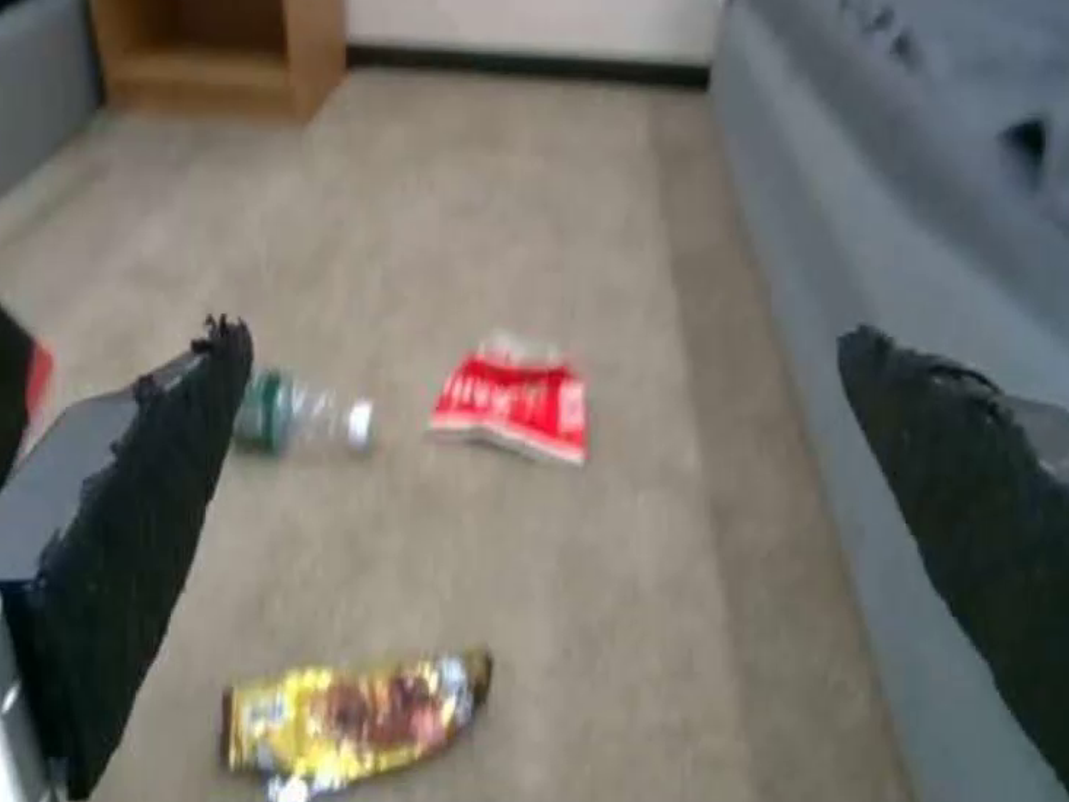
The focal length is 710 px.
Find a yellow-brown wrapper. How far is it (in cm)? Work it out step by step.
Location: (323, 729)
Edges: (222, 758), (489, 685)
Size in pixels = √((489 - 222)² + (758 - 685)²) = 277 px
True size ≈ 19.7 cm
Distance = focal length × true size / size in pixels = 710 × 19.7 / 277 = 50.5 cm
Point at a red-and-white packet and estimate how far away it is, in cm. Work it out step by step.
Location: (512, 394)
Edges: (448, 379), (585, 410)
Size in pixels = √((585 - 448)² + (410 - 379)²) = 140 px
True size ≈ 15.3 cm
Distance = focal length × true size / size in pixels = 710 × 15.3 / 140 = 77.6 cm
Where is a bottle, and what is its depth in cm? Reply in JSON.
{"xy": [283, 416], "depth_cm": 72.0}
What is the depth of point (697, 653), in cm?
58.5
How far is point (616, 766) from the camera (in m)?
0.520
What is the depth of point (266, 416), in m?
0.710
